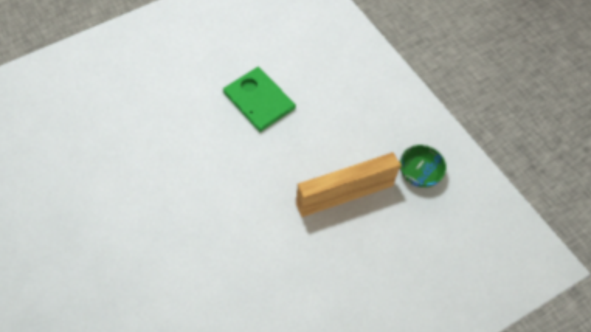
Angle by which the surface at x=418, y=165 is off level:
2 deg
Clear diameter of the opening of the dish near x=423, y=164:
6 cm
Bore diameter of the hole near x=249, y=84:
3 cm
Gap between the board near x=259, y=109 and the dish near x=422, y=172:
18 cm
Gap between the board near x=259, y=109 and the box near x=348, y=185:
13 cm
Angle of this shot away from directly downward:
29 deg
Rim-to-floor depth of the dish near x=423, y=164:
2 cm
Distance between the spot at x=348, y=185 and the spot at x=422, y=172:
14 cm
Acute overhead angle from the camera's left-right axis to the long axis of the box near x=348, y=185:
22 deg
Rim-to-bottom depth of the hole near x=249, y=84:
1 cm
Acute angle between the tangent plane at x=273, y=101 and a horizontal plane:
0 deg
